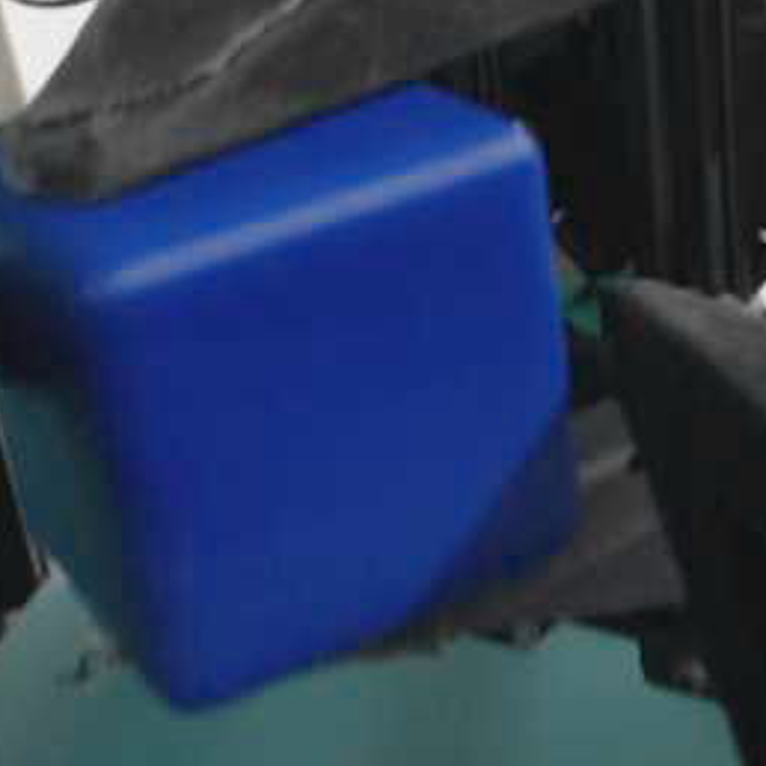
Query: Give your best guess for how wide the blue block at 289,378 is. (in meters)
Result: 0.046 m
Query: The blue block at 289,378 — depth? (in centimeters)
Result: 14.5 cm
